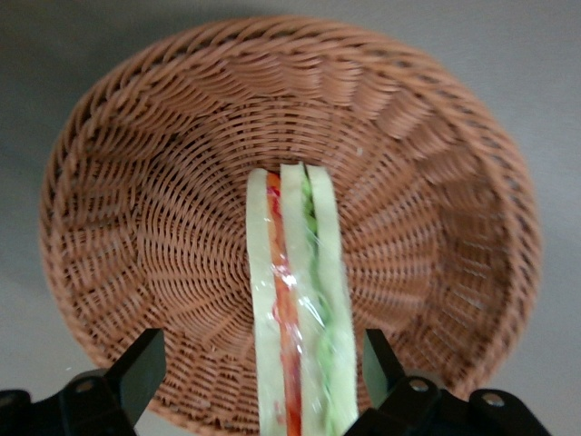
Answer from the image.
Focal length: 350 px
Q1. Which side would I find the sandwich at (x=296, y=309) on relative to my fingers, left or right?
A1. Right.

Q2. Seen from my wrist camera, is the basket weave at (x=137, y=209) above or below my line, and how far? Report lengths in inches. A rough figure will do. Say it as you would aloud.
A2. Two inches up.

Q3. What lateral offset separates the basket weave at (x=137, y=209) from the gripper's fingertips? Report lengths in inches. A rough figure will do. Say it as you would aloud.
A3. Four inches left.

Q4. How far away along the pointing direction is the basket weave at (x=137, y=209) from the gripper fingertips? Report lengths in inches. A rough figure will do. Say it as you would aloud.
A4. Four inches.

